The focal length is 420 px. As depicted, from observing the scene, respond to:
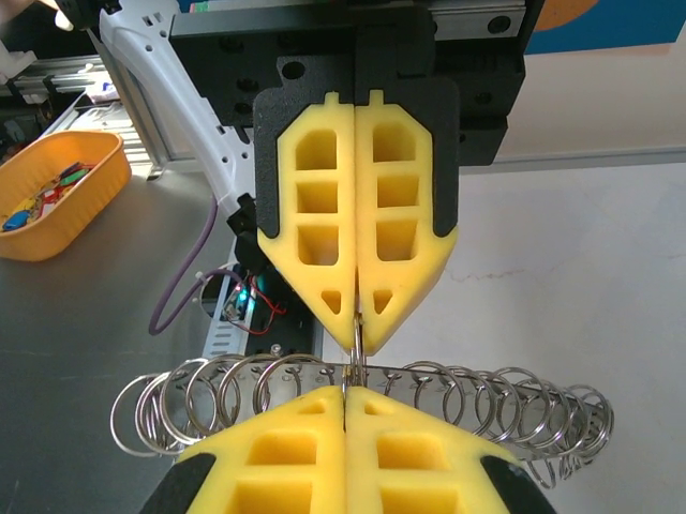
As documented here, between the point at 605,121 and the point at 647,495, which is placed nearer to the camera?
the point at 647,495

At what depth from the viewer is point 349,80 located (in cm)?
10.7

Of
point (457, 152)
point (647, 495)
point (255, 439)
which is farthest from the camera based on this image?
point (647, 495)

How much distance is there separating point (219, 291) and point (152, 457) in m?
0.193

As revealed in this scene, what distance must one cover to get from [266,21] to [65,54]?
4.190ft

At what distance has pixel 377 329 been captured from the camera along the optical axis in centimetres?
10.3

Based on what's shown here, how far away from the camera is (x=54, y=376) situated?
444 millimetres

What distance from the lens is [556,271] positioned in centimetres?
48.7

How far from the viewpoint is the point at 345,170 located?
10.3 cm

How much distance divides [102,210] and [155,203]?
0.082m

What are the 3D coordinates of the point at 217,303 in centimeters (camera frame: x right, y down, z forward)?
(-14.6, 5.5, 49.7)

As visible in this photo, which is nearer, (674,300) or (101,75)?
(674,300)

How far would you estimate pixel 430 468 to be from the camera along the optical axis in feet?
0.234

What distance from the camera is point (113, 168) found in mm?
632

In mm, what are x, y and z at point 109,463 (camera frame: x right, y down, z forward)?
(-209, 187, 378)

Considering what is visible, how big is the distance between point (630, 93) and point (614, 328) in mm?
419

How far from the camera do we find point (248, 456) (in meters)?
0.065
